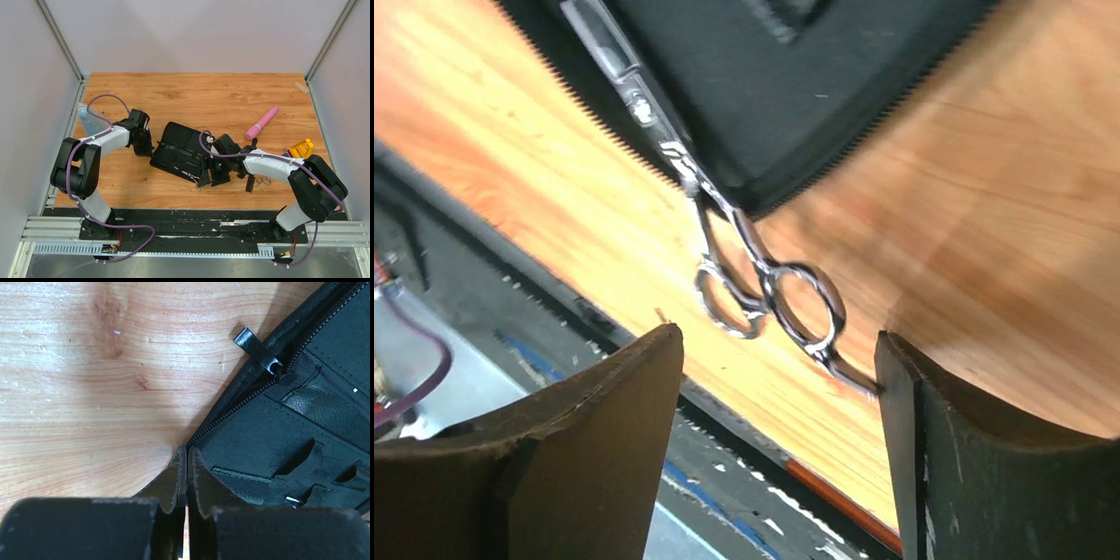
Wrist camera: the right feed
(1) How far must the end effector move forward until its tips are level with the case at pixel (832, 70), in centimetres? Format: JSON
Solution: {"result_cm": 2.2}
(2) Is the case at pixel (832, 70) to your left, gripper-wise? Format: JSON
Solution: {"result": false}
